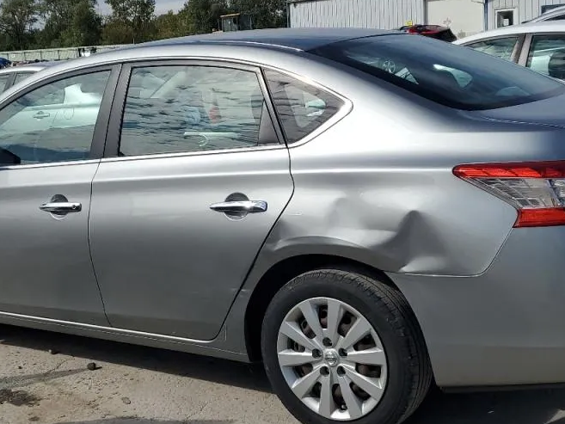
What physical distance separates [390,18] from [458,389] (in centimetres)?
4232

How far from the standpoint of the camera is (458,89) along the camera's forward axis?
4.07 metres

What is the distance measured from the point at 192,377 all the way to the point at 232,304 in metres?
0.89

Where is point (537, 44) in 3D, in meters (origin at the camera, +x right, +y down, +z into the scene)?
(2.11, -1.39, 7.86)

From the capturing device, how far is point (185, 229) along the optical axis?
4146mm

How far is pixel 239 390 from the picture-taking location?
463cm

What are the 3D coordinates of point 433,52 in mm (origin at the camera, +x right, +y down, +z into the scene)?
(729, -768, 4567)

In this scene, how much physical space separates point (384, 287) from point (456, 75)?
1138 mm

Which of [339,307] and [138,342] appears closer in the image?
[339,307]

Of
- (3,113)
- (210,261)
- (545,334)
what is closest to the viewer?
(545,334)

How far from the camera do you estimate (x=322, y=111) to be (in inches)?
154

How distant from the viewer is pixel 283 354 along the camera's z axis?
396 cm

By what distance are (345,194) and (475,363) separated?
815 millimetres

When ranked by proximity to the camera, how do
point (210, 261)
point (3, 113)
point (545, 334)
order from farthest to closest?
point (3, 113) > point (210, 261) > point (545, 334)

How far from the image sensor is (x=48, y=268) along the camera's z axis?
4.70 m

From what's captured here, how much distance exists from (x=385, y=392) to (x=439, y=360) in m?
0.26

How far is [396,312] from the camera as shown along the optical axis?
365cm

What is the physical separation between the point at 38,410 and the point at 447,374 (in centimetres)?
206

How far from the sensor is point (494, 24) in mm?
36414

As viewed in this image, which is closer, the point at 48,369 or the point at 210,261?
the point at 210,261

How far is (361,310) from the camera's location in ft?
12.2

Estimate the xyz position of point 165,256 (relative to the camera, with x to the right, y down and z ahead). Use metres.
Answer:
(-0.53, 0.20, 4.23)

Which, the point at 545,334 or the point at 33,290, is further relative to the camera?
the point at 33,290
